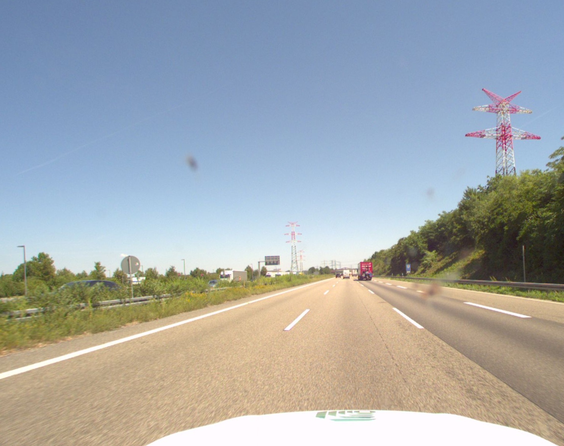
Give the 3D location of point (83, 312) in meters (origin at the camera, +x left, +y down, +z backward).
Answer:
(5.76, 2.69, -11.78)

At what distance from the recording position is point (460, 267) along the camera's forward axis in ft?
152

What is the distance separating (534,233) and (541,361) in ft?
77.9

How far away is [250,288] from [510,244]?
2361 cm

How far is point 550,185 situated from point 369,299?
1809 centimetres

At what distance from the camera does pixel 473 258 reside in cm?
4640

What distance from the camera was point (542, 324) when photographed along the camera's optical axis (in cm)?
871

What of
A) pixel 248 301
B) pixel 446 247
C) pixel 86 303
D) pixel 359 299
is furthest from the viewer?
pixel 446 247

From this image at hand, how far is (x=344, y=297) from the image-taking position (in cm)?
2265

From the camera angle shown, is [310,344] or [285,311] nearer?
[310,344]

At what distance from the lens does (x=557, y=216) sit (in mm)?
22153

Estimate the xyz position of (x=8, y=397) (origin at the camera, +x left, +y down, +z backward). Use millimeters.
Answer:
(3396, 2213, -5031)

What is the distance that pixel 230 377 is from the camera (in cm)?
544

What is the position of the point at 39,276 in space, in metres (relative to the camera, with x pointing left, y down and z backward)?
(37.91, 9.05, -65.28)

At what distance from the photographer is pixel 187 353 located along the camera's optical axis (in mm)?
7330

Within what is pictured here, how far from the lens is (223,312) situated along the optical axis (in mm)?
15655

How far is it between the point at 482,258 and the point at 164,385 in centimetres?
4136

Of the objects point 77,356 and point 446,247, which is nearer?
point 77,356

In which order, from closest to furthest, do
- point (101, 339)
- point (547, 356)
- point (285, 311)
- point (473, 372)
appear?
point (473, 372) < point (547, 356) < point (101, 339) < point (285, 311)

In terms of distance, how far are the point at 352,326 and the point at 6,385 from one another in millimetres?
7306

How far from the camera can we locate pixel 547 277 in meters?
21.2

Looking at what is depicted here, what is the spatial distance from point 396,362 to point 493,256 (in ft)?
123

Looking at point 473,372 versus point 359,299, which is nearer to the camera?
point 473,372
